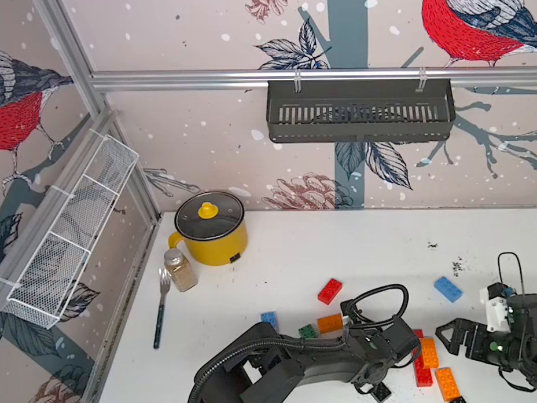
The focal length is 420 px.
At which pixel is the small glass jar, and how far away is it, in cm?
(183, 275), 101.6 cm
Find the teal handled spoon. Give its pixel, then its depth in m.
(164, 278), 1.071 m
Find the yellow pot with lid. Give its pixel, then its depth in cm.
(211, 224), 113.4 cm
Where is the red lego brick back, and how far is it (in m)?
(330, 290), 1.032 m
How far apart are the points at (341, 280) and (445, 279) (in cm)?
26.2
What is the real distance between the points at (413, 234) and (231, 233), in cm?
49.5
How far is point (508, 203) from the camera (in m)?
1.263
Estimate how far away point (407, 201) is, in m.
1.256
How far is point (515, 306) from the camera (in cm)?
66.4
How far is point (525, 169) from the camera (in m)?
1.166
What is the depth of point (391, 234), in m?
1.173
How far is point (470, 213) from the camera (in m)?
1.250
